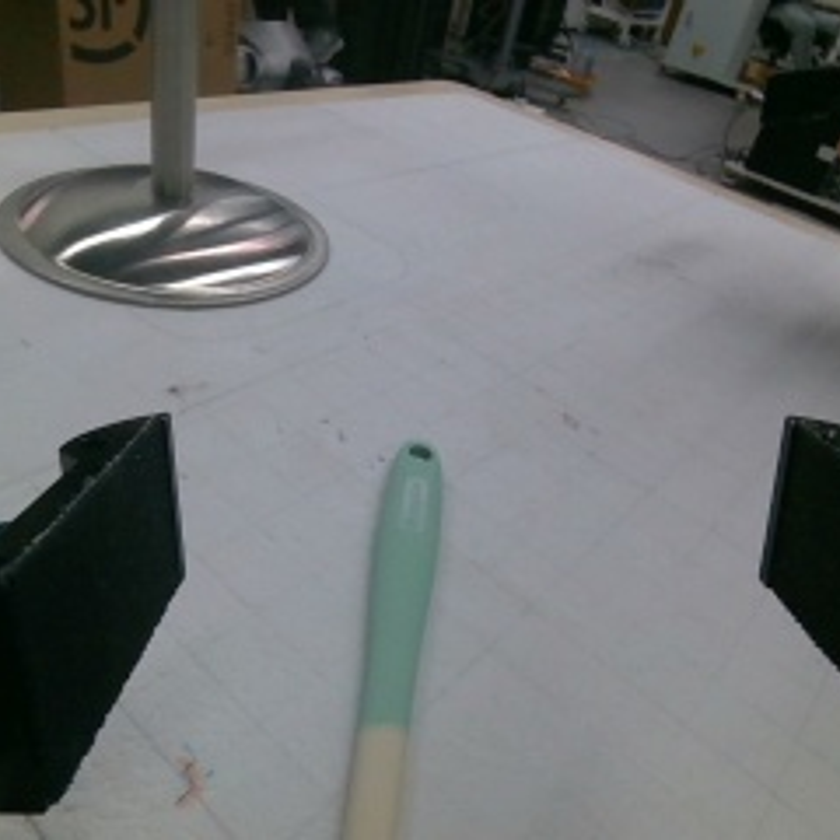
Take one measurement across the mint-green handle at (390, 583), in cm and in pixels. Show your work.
True span ≈ 1.5 cm
Opposite edges: (371, 581), (427, 589)
Span in the image = √((427 − 371)² + (589 − 581)²) = 57 px
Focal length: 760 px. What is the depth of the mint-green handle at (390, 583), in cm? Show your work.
Distance = focal length × true span ÷ span in the image = 760 × 1.5 ÷ 57 = 20.0 cm
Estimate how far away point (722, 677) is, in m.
0.208
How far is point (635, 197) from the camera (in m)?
0.550
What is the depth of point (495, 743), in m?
0.179
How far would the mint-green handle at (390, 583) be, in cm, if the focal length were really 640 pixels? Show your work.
Distance = focal length × true span ÷ span in the image = 640 × 1.5 ÷ 57 = 16.8 cm
